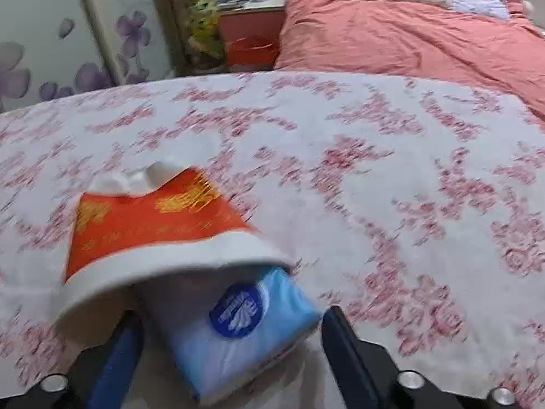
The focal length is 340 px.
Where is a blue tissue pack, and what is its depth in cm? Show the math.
Pixel: (228, 323)
Edges: (169, 347), (292, 279)
Size in the image = sqrt((292 - 169)^2 + (347 - 279)^2) = 141 px
Actual size ≈ 4.6 cm
Distance = focal length * actual size / size in the image = 340 * 4.6 / 141 = 11.1 cm
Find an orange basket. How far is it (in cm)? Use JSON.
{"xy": [252, 51], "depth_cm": 163.8}
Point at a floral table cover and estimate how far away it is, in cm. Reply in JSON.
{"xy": [423, 206], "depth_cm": 16.1}
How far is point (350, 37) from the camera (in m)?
1.010
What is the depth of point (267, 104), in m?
0.251
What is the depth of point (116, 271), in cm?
9.9
